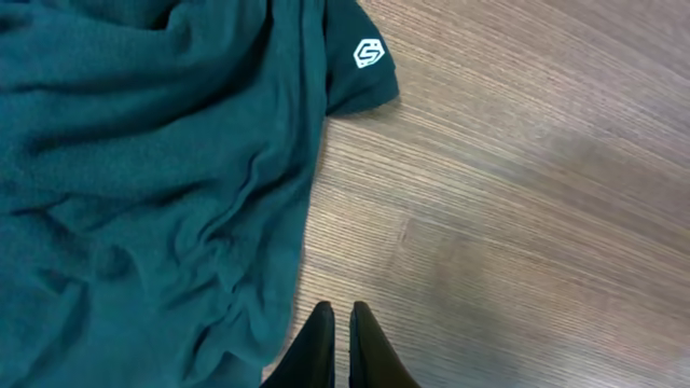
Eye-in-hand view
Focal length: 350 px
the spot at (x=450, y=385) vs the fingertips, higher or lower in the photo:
Lower
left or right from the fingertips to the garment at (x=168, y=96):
Left
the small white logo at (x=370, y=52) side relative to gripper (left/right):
Right
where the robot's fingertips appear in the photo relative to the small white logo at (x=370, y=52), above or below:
Below
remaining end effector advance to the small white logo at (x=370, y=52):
6 inches
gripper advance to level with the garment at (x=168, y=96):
3 inches
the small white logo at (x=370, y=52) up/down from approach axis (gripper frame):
Up: 2 inches
